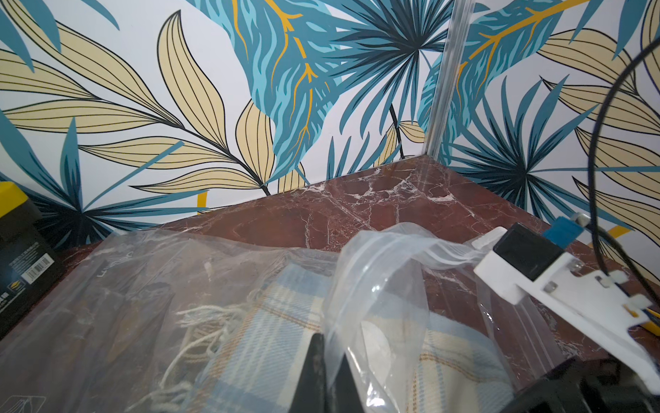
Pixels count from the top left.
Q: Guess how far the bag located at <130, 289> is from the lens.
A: 37 centimeters, roughly.
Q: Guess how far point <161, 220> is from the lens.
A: 52 centimeters, roughly.
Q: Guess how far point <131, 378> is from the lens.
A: 28 centimeters, roughly.
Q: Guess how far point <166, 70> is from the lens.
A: 41 centimeters, roughly.
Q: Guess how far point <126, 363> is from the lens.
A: 29 centimeters, roughly.
